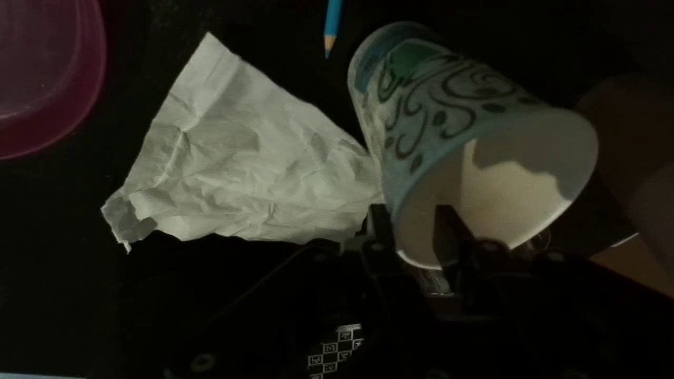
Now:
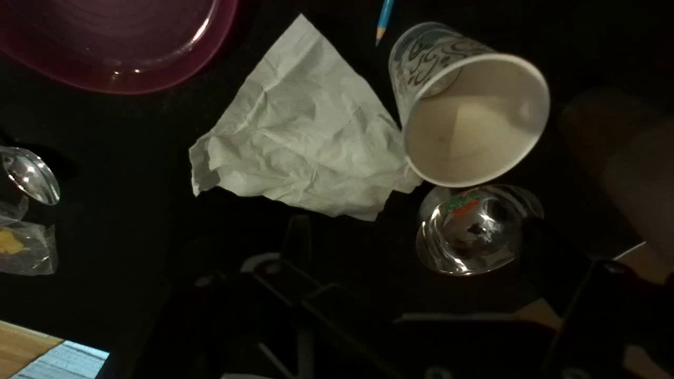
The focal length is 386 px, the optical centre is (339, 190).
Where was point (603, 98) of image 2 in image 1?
[632, 93]
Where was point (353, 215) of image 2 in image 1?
[327, 238]
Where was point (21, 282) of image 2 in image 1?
out of view
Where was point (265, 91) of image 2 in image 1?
[184, 132]
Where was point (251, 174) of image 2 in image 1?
[194, 216]
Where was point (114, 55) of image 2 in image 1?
out of view
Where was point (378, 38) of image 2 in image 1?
[327, 48]
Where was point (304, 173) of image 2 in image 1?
[259, 206]
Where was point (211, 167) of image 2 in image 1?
[140, 217]
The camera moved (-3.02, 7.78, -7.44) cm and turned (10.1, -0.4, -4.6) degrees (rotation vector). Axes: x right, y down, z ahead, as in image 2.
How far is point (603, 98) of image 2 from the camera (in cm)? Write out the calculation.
Same point in image 1: (632, 93)
Lens distortion: small
With the camera's turn undone = (632, 93) rotated by (-10.1, 0.4, 4.6) degrees = (634, 186)
Shift in y = 186 - 98 = 88 px
Pixels from centre = 186 - 190 = -4 px
Depth = (focal length · move down - pixels from centre · move ahead) / shift = (386 · 7.78 - (-4) · (-7.44)) / 88 = (3003.08 - 29.76) / 88 = 2973.32 / 88 = 33.8 cm
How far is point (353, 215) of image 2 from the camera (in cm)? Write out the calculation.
Same point in image 1: (327, 238)
Lens distortion: small
With the camera's turn undone = (327, 238) rotated by (-10.1, 0.4, 4.6) degrees = (323, 308)
Shift in y = 308 - 215 = 93 px
Pixels from centre = 308 - 190 = 118 px
Depth = (focal length · move down - pixels from centre · move ahead) / shift = (386 · 7.78 - 118 · (-7.44)) / 93 = (3003.08 - (-877.92)) / 93 = 3881 / 93 = 41.7 cm
